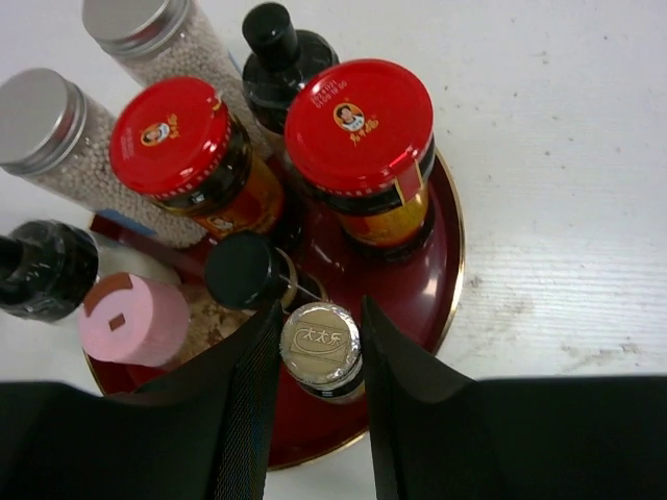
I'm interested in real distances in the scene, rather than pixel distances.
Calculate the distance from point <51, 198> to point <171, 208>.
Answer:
Roughly 10.6 in.
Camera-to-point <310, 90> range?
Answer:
Roughly 7.4 in.
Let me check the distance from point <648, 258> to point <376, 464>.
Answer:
Roughly 9.9 in.
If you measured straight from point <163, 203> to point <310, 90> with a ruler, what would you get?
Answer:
Roughly 3.6 in.
